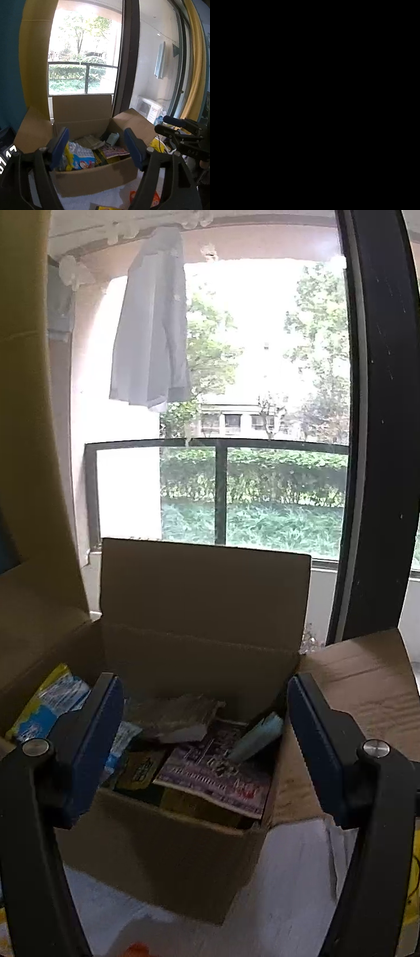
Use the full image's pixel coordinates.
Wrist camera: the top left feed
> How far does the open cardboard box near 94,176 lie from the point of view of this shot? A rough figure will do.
205mm
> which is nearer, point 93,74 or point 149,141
point 149,141
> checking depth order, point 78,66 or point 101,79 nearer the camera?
point 78,66
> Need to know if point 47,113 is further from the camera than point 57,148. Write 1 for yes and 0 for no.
1
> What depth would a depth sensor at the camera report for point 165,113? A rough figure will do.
519mm
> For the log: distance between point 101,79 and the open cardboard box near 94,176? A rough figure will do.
1974mm
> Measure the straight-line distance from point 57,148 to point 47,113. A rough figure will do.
295mm
